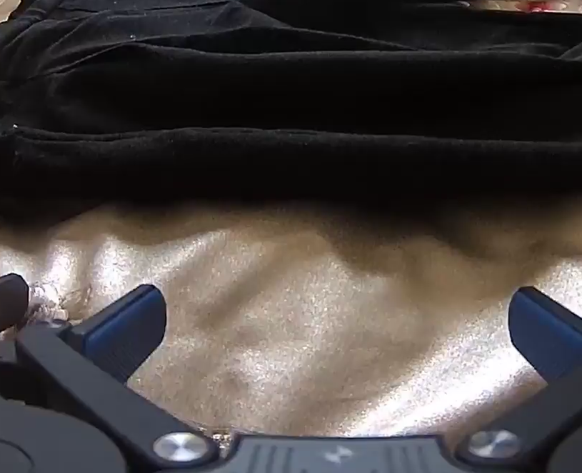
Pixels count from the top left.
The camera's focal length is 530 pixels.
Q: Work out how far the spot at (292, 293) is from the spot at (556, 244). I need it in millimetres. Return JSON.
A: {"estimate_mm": 99}
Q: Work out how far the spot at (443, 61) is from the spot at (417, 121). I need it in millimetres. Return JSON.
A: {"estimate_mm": 31}
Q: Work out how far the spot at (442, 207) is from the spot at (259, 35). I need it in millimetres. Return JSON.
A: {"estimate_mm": 147}
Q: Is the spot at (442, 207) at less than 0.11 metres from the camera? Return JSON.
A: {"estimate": false}
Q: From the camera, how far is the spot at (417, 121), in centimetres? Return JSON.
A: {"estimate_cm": 23.7}
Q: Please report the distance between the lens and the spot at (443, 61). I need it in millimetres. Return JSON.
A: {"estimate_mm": 228}
